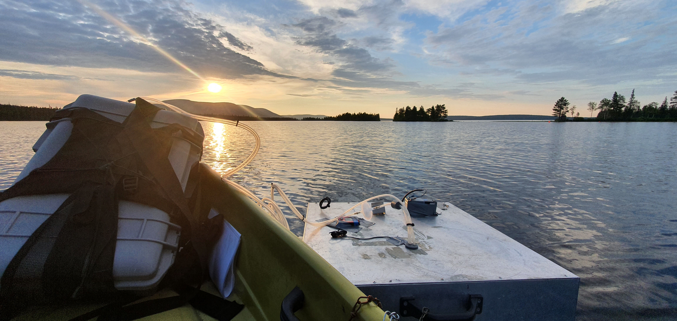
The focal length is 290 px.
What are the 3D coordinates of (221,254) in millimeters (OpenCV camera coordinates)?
(-903, 730, 2260)

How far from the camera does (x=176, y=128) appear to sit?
8.18 feet

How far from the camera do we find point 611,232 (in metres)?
5.34

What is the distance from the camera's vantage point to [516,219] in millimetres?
5887

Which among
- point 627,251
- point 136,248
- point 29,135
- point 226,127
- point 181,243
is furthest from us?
point 226,127

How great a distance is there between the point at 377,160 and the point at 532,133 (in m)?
39.8

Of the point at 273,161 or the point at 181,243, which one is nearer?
the point at 181,243

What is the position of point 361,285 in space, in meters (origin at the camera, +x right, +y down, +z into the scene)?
(0.14, 0.79, 1.84)

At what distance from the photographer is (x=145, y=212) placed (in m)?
1.92

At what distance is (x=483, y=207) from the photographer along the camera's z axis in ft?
21.8

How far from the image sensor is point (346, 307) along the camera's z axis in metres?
1.14

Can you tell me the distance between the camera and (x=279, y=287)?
5.48 ft

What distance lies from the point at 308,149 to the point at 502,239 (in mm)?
14907

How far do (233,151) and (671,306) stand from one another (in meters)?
15.7

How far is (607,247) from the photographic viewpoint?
4.73 m

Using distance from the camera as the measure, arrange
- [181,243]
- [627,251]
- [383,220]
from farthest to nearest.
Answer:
[627,251], [383,220], [181,243]

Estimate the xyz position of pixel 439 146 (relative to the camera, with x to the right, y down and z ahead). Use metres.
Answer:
(7.13, -0.96, 20.50)

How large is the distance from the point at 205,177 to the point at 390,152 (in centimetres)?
1429

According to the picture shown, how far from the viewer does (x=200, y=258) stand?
216 cm

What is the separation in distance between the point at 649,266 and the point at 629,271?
0.43 metres

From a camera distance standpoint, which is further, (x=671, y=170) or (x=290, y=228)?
(x=671, y=170)

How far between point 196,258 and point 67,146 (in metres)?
1.16

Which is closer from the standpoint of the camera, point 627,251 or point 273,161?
point 627,251
